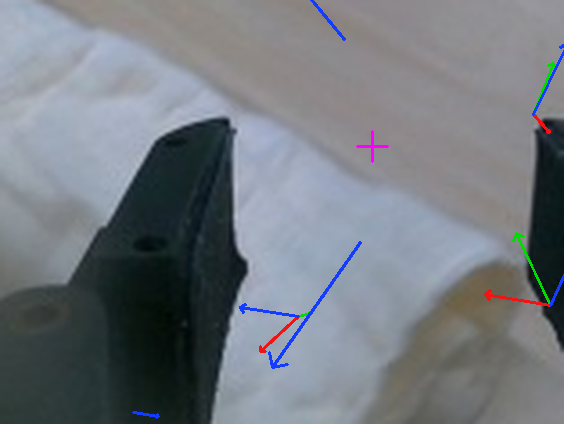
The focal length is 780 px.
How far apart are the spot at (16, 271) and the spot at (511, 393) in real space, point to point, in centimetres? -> ~11.1 centimeters.
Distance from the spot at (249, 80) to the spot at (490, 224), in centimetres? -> ~8.2 centimeters.
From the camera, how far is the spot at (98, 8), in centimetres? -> ~25.8 centimeters.
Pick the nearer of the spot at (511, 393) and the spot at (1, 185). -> The spot at (511, 393).
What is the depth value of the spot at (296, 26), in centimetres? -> ~23.5 centimeters.
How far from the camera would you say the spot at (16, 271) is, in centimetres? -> ~18.1 centimeters.
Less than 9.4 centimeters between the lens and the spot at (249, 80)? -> No.
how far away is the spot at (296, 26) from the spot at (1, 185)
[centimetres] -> ~9.9 centimeters.
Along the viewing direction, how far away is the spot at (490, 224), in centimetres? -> ~18.2 centimeters.
